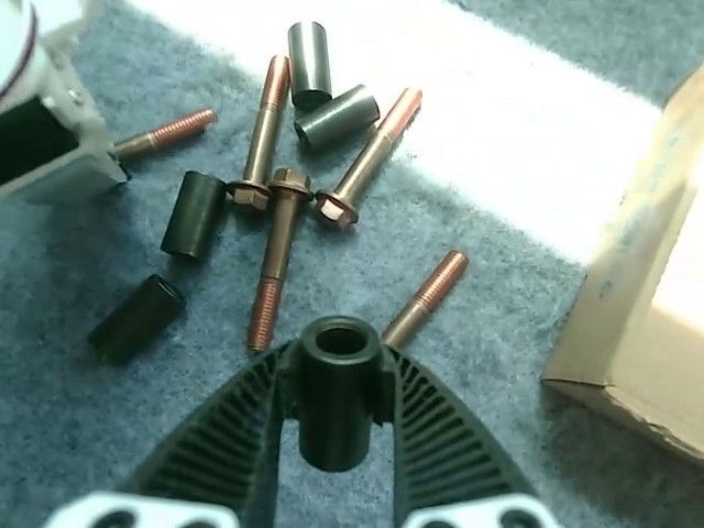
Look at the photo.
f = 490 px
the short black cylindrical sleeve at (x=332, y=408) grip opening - 1.8 centimetres
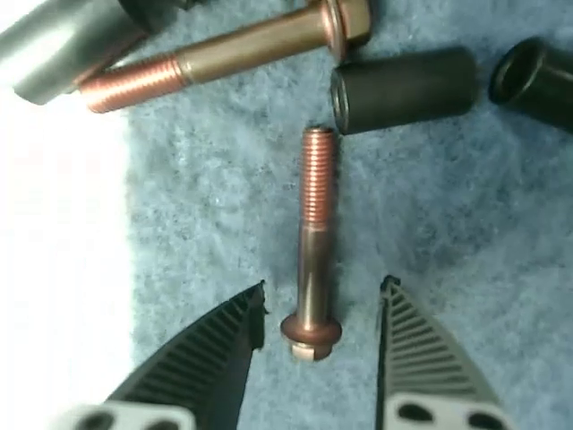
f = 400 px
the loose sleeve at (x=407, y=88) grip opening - 1.7 centimetres
